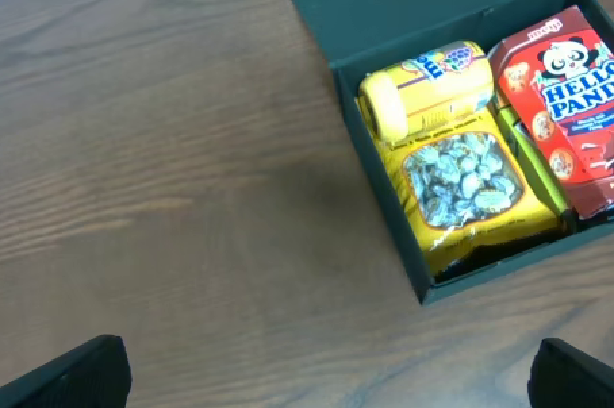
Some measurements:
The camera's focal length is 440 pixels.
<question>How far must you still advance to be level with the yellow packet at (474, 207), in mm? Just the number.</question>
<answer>224</answer>
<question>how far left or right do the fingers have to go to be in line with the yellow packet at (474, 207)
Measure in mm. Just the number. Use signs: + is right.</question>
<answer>111</answer>
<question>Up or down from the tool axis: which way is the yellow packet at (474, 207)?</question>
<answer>down</answer>
